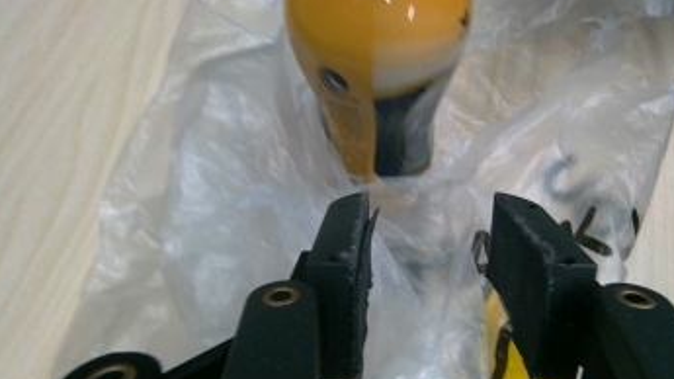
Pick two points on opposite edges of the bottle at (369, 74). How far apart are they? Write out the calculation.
Physical span ≈ 4.7 cm
Edges: (303, 74), (450, 74)
Span in the image = 450 - 303 = 147 px
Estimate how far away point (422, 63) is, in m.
0.125
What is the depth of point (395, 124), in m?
0.151
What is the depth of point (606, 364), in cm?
6.9
